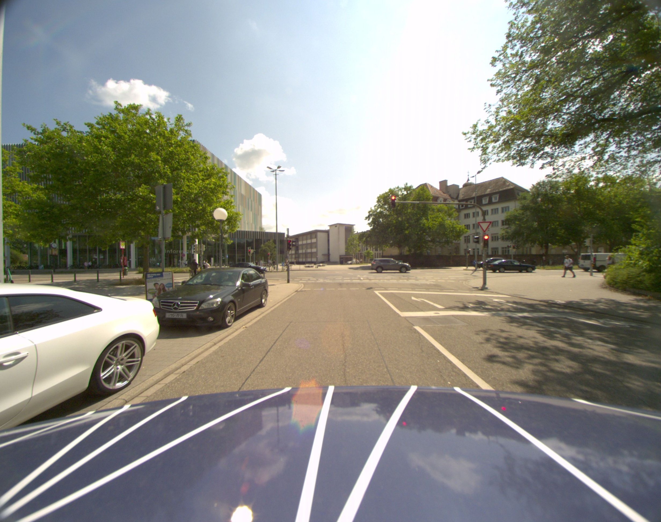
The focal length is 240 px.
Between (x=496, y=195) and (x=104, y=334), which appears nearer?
(x=104, y=334)

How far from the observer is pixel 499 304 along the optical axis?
9023mm

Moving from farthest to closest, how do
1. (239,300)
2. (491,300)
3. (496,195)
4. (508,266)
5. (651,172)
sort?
(496,195), (508,266), (651,172), (491,300), (239,300)

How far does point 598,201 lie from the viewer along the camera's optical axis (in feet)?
147

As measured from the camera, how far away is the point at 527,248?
59047mm

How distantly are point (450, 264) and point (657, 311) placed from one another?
4240 cm

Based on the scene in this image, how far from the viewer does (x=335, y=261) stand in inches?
3104

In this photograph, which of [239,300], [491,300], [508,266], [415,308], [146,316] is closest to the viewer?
[146,316]

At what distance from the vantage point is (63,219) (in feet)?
45.1

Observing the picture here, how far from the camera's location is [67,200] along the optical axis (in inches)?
512

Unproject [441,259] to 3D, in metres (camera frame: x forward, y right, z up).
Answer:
(47.30, 21.55, 0.32)

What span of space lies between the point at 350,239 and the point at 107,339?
206 ft

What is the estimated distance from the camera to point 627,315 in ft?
22.8

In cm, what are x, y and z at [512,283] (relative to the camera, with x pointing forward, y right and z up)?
(1578, 1189, -144)

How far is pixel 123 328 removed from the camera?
314 centimetres

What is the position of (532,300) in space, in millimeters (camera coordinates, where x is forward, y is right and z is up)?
(9774, 8152, -1600)

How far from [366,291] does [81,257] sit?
7803 cm

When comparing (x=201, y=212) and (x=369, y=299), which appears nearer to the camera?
(x=369, y=299)

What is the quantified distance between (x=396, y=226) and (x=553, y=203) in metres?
34.3

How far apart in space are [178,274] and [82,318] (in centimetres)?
3310

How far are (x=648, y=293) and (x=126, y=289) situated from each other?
24.4 meters

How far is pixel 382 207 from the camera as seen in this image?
173 ft

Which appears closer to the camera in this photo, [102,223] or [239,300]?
[239,300]
